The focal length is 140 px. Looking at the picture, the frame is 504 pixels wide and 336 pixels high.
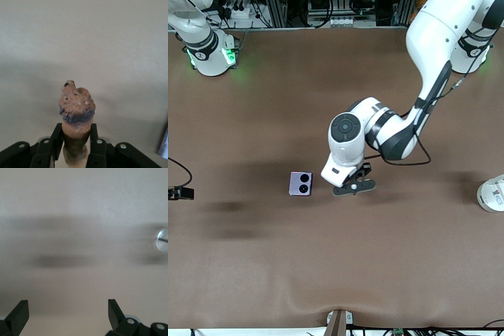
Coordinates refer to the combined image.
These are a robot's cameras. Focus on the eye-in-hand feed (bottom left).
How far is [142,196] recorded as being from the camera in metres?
0.313

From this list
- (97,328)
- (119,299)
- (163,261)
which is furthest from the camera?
(97,328)

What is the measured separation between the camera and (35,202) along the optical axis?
1.032ft

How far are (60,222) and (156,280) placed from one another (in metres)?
0.290

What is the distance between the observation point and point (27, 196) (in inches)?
12.26

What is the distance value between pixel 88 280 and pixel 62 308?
0.118 meters

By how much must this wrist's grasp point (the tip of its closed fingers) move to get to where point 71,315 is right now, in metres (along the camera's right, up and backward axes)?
(-0.018, -0.124, -0.227)

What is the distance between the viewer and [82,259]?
1.143 feet

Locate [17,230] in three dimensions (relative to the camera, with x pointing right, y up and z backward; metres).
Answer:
(-0.167, 0.054, -0.330)

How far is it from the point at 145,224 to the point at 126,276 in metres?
0.138

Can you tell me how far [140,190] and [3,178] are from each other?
1.030 feet

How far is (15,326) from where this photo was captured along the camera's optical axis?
11.4cm

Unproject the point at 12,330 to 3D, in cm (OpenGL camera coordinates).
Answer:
(-6.0, -6.6, -11.0)

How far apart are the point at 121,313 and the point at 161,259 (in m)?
0.283

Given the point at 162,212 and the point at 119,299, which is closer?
the point at 162,212

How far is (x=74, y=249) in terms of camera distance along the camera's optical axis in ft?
1.122

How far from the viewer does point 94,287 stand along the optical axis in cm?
36.8

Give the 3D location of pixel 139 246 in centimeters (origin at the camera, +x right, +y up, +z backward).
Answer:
(13.7, 1.4, -34.0)

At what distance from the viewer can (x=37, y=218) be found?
0.324 meters

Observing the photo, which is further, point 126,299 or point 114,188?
point 126,299

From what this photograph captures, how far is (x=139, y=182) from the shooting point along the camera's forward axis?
0.306 metres

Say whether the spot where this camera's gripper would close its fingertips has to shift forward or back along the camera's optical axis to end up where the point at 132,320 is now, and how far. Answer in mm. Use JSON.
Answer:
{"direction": "back", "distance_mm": 58}

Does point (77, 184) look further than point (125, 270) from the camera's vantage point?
No

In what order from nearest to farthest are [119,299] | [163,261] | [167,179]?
1. [167,179]
2. [163,261]
3. [119,299]

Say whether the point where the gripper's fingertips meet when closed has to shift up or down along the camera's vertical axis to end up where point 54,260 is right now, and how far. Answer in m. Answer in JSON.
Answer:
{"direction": "up", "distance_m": 0.038}

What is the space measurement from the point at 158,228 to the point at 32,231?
12.06 inches

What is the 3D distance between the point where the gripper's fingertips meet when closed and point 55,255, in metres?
0.197
